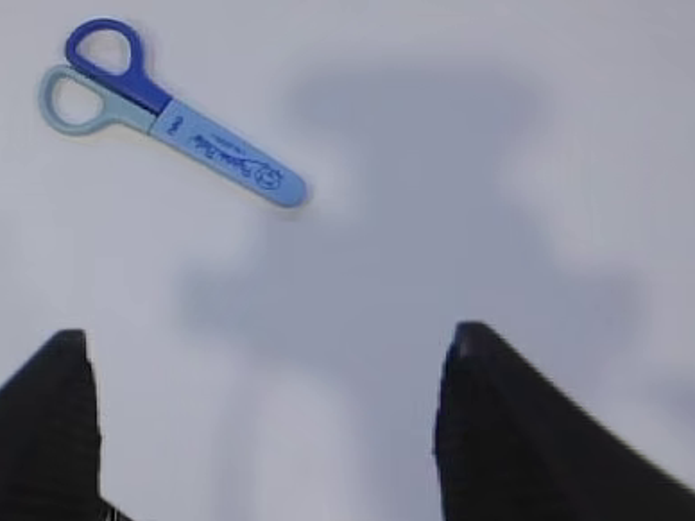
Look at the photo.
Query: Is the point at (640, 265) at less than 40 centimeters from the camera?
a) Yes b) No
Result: a
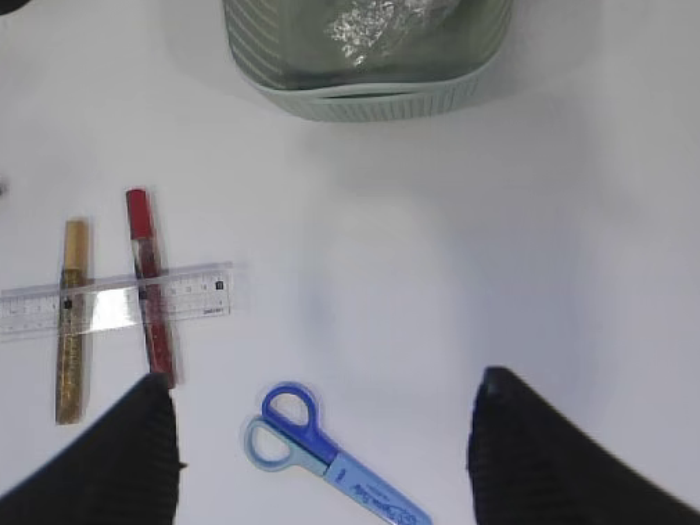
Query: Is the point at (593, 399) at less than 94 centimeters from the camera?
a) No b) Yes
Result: b
